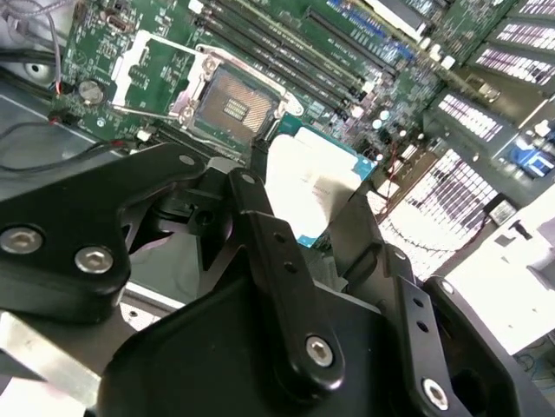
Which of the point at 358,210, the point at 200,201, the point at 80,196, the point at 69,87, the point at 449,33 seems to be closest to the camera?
the point at 80,196

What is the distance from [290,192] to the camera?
0.490ft

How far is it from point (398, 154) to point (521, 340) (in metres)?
0.391

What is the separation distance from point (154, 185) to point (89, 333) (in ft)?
0.133

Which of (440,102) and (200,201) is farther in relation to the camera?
(440,102)

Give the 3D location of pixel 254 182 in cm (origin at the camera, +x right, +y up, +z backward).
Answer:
(-0.7, 0.8, -11.4)

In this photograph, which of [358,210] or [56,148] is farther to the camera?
[56,148]

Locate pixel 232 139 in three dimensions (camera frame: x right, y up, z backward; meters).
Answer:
(-0.040, 0.061, -0.313)

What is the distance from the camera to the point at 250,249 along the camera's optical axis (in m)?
0.086

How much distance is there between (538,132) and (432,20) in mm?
126

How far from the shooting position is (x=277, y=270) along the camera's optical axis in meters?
0.078

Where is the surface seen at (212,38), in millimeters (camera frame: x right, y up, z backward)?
(-51, 133, -271)

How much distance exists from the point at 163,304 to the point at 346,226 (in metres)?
0.136

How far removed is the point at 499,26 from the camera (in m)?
0.261

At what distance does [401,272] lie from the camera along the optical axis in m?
0.110

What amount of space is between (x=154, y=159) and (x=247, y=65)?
0.207m

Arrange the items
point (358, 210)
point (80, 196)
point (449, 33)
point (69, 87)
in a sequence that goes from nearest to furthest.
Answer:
1. point (80, 196)
2. point (358, 210)
3. point (449, 33)
4. point (69, 87)

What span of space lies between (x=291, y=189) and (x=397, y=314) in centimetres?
7.5

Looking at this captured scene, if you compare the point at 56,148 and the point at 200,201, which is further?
the point at 56,148

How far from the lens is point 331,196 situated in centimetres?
15.1

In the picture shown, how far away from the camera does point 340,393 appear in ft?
0.216

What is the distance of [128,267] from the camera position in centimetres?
6.7

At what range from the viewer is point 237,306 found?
7.3cm
